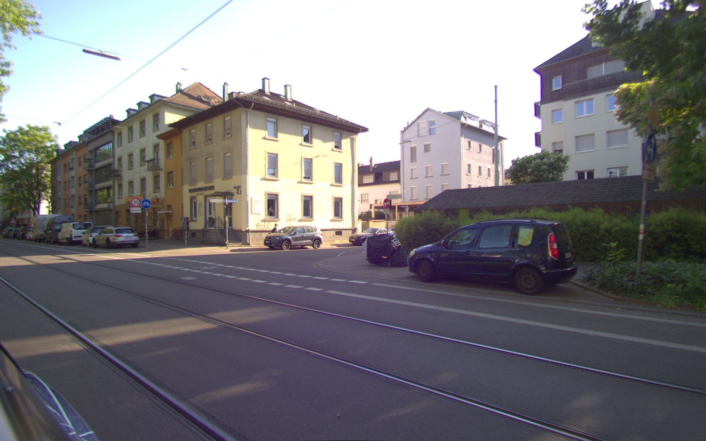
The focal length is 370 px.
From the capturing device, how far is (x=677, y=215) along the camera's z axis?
10154 millimetres

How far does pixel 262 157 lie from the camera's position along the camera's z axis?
27.0 metres

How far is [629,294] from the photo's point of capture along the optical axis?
287 inches

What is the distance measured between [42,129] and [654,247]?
83648 mm

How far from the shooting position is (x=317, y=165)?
100ft

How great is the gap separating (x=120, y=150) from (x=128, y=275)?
132ft

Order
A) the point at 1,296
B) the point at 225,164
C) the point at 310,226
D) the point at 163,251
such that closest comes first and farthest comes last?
the point at 1,296, the point at 163,251, the point at 310,226, the point at 225,164

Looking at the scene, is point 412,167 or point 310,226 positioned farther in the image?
point 412,167

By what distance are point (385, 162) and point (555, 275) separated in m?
55.1

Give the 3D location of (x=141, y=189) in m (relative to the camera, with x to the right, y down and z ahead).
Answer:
(-22.73, -3.20, 40.51)

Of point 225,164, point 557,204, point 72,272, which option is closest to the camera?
point 72,272

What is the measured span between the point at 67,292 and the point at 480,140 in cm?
5017

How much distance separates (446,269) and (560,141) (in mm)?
29059

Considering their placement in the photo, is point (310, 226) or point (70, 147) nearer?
point (310, 226)

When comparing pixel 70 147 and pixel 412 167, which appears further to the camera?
pixel 70 147

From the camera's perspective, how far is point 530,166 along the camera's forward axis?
2714cm

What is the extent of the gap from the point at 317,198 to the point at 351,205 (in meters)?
4.00

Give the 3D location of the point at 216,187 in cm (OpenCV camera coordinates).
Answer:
(-1008, -237, 2813)

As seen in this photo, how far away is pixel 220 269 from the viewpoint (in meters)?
13.2

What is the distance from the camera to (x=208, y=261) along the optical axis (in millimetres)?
15818

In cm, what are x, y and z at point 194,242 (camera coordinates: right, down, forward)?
(-1259, 184, 3023)

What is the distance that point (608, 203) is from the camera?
12.5 metres

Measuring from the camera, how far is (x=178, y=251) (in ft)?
75.7
